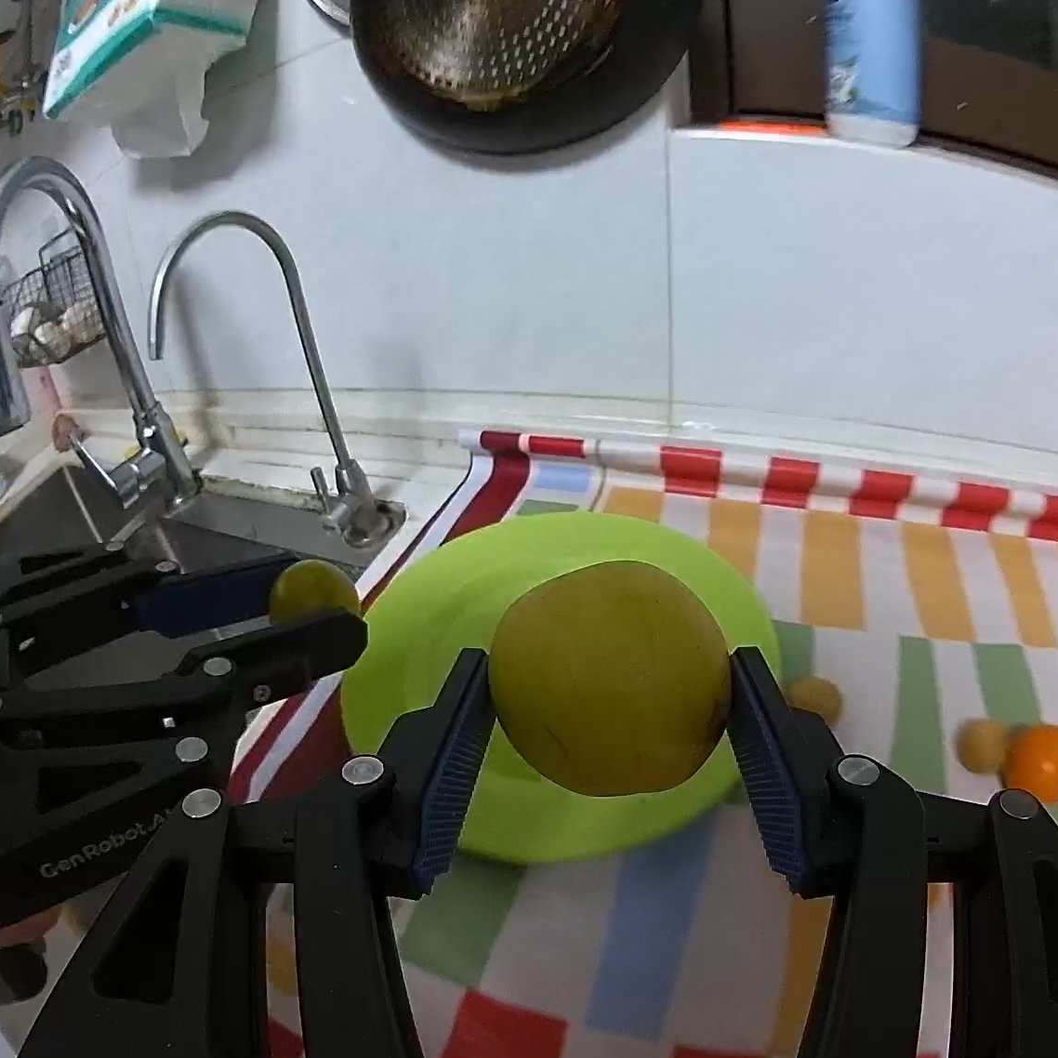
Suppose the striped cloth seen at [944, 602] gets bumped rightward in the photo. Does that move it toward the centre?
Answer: No
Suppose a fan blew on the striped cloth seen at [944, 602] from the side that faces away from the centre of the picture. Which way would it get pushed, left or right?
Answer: Left
